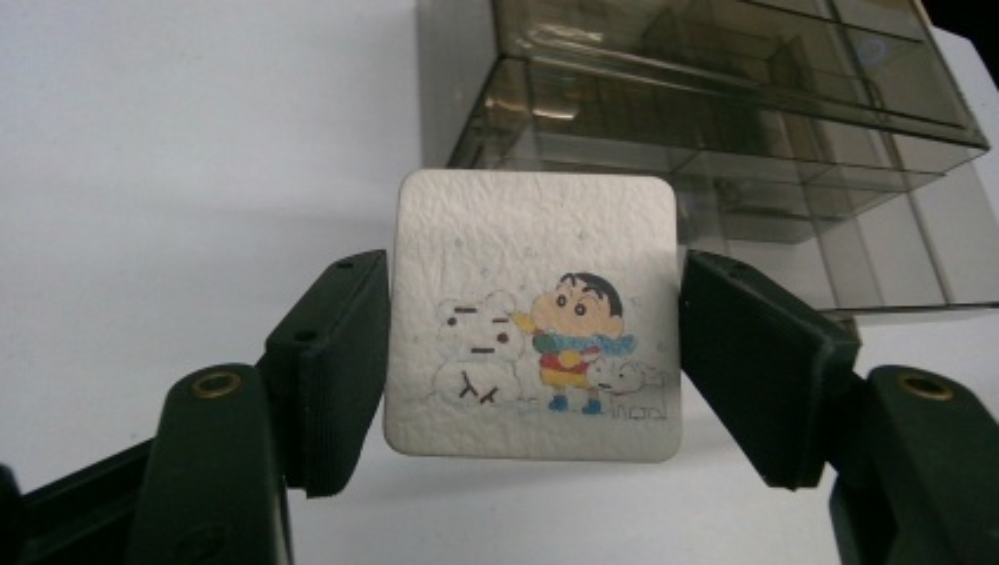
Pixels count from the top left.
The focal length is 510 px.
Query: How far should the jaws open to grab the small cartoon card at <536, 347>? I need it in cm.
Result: 5.1 cm
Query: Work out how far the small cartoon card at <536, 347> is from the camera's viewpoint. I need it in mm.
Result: 89 mm
